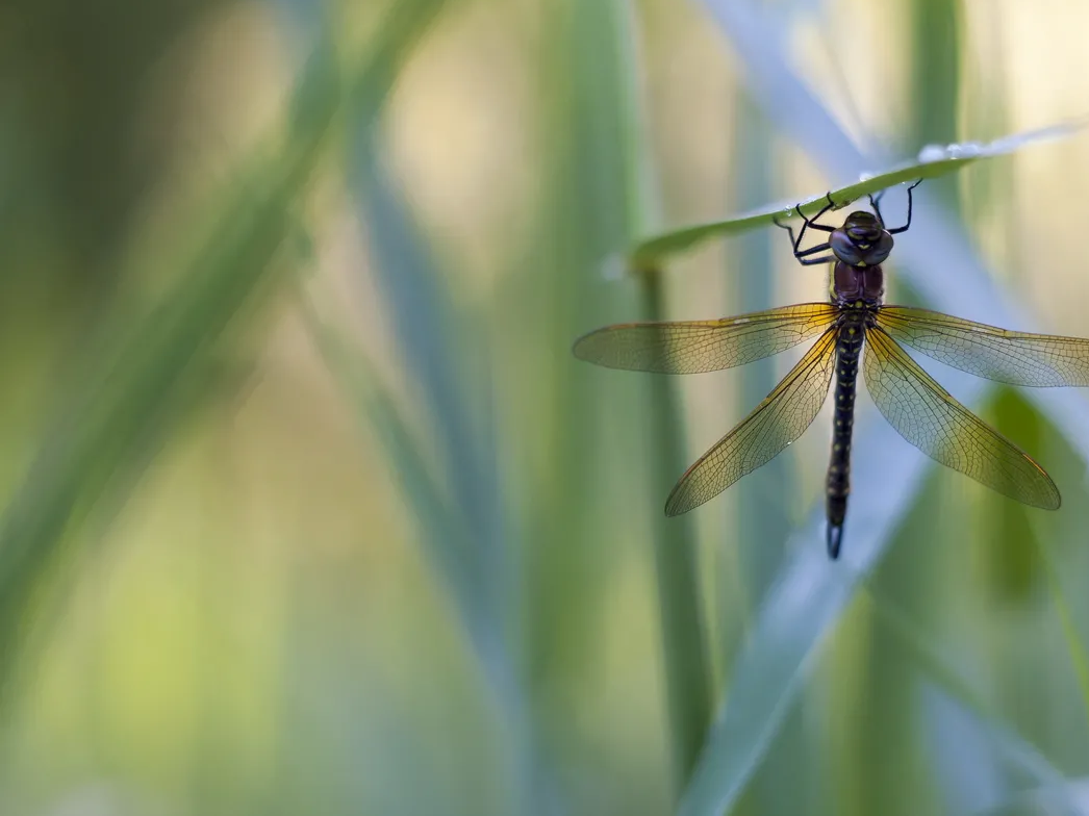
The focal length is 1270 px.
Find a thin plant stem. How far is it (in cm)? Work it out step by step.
Pixel: (677, 579)
Opposite edges: (652, 272), (685, 783)
Apparent size = √((685 - 652)² + (783 - 272)²) = 512 px
Physical size ≈ 6.9 cm
Depth = focal length × physical size / apparent size = 1270 × 6.9 / 512 = 17.1 cm
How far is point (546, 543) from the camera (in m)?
0.196
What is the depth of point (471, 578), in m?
0.204
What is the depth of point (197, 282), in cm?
15.6
